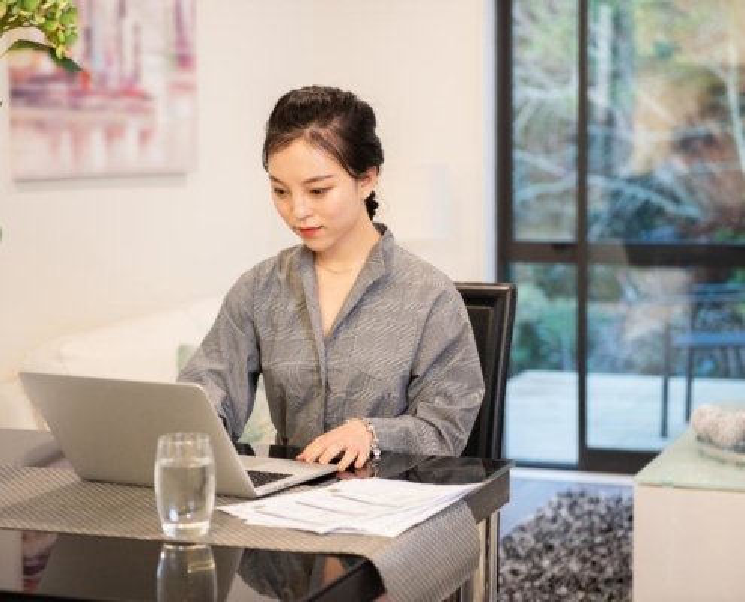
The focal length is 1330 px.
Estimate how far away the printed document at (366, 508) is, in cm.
160.5
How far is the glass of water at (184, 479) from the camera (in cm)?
146.8
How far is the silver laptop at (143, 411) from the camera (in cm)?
165.5
